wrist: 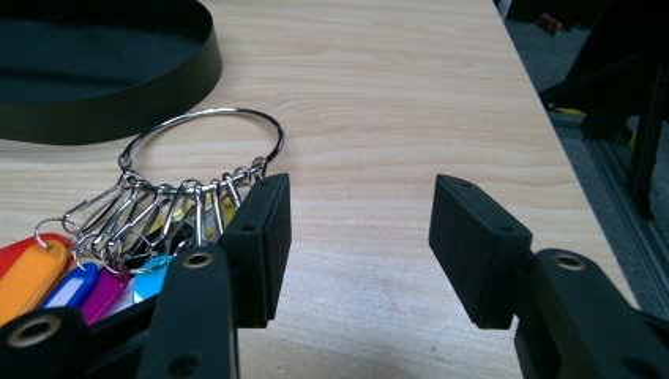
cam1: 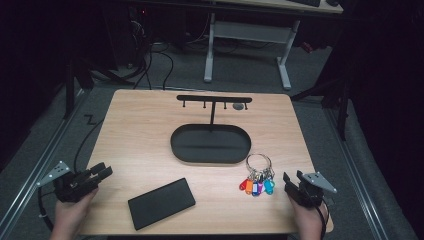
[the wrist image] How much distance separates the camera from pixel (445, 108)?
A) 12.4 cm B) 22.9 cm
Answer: B
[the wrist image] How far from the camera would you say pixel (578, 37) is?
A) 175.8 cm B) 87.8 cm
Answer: A
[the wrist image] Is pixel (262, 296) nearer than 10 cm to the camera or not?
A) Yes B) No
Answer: A
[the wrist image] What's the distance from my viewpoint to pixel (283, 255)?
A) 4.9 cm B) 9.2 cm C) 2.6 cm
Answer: B
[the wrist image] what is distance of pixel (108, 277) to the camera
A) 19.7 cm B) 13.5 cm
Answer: B
